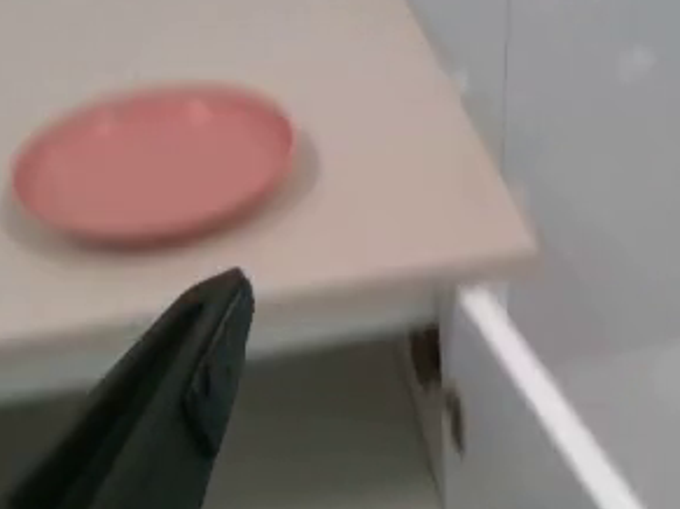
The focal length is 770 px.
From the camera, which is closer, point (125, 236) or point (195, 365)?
point (195, 365)

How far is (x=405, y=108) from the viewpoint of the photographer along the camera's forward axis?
51.6cm

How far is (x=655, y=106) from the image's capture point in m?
0.990

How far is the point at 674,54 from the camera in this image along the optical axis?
94.0cm

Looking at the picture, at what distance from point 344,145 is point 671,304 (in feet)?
3.150

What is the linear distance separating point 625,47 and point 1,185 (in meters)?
0.733

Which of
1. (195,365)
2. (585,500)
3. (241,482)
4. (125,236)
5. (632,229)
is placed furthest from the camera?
(632,229)

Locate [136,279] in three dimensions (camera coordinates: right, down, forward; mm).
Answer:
(-100, 14, 416)

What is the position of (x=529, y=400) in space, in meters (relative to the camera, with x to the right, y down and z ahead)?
(0.088, 0.068, 0.343)

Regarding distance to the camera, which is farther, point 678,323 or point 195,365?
point 678,323

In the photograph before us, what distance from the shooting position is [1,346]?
15.74 inches

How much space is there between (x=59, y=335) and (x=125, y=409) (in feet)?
1.065

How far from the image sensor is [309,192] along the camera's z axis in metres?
0.456

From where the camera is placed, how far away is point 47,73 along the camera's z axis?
0.616 metres

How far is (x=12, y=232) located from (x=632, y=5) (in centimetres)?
74.1

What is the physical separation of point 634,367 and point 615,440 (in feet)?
0.517

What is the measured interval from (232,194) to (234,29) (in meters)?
0.232

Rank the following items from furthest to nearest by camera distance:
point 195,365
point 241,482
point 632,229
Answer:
point 632,229
point 241,482
point 195,365

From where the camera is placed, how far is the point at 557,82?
0.949 m

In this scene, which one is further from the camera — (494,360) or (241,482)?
(241,482)

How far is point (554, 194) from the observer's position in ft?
3.506

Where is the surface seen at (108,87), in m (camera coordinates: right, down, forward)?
(-0.158, -0.116, 0.589)

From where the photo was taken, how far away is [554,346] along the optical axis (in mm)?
1263
